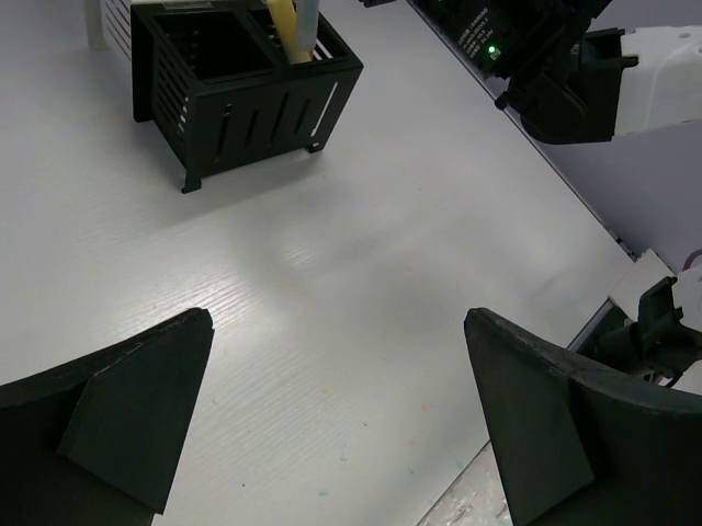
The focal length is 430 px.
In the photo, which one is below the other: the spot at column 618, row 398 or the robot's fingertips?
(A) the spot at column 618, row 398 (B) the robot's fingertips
A
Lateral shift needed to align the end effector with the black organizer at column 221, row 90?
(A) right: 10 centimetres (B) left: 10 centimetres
B
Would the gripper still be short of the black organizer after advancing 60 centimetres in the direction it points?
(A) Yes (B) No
B
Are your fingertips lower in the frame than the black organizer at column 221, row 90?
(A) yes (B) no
A
